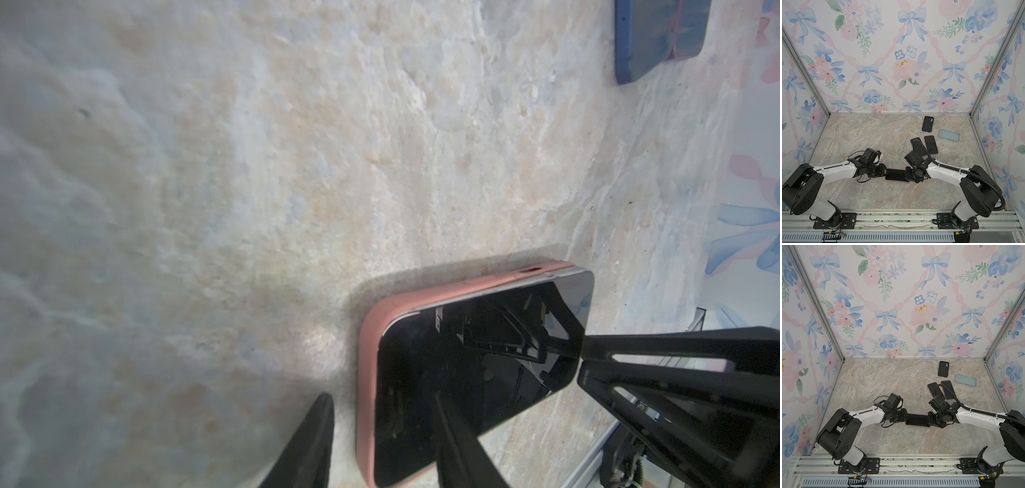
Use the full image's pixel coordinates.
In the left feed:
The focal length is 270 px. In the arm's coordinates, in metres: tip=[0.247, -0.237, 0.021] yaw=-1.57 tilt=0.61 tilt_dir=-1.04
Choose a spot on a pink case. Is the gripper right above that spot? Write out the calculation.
Pink case: pixel (365, 380)
Spot straight below the gripper: (378, 406)
Offset right in the image ~ -0.004 m
Offset up in the image ~ 0.009 m
Image right, in the arm's axes = (cos(yaw), sin(yaw)) = (cos(-1.57), sin(-1.57)) = (0.001, -1.000)
Image up, in the arm's axes = (-sin(yaw), cos(yaw)) = (1.000, 0.001)
Move = offset right * image right + offset up * image up = -0.004 * (0.001, -1.000) + 0.009 * (1.000, 0.001) = (0.009, 0.004) m
New position = tip + move = (0.247, -0.237) + (0.009, 0.004) = (0.256, -0.233) m
Distance to move = sqrt(0.009**2 + 0.004**2) = 0.010 m
Lined up (within 0.02 m)? 0.010 < 0.02, so yes
